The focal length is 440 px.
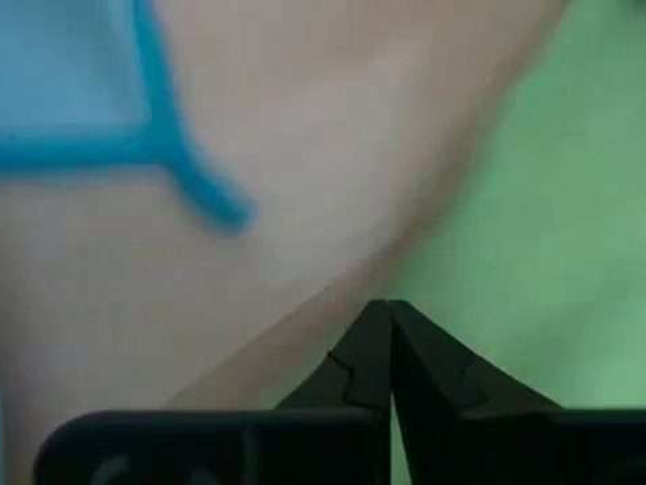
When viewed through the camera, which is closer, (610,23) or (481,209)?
(481,209)

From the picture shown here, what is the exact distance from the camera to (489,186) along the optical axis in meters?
0.142

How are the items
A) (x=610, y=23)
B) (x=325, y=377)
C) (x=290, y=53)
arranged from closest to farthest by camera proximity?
(x=325, y=377), (x=290, y=53), (x=610, y=23)

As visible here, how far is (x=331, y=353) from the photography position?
7.6 cm

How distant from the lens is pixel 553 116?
15.2 cm

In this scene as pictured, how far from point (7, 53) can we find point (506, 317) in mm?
150

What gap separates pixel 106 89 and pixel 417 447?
99 mm

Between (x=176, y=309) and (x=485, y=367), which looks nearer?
(x=485, y=367)

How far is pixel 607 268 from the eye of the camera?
15.8 cm

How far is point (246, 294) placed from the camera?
112mm

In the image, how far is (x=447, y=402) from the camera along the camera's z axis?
60mm

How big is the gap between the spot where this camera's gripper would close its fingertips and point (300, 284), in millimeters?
26

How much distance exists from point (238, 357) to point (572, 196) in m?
0.129

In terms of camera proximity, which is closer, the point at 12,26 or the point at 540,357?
the point at 12,26

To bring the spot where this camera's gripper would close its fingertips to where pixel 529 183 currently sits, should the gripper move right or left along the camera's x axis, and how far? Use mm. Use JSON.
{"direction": "right", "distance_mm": 55}

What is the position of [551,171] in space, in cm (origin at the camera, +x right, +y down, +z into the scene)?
(8.2, -2.5, 15.1)

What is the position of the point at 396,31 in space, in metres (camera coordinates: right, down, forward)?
(0.022, -0.063, 0.130)

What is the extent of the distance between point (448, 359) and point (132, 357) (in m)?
0.072

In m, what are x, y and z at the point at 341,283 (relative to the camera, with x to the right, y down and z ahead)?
(0.005, 0.011, 0.122)

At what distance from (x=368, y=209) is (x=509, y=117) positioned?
0.211 feet

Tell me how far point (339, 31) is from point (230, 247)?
0.068 meters

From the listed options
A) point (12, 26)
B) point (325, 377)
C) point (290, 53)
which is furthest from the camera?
point (290, 53)

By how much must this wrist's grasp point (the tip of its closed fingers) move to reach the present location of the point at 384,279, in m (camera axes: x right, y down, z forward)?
(0.001, -0.009, 0.019)

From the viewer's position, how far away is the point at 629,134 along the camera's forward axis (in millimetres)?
163

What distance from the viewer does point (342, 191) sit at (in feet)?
0.402

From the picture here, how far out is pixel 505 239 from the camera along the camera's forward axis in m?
0.144

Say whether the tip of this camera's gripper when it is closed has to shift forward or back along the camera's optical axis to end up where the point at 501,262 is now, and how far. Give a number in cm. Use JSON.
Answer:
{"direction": "forward", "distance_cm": 3.5}
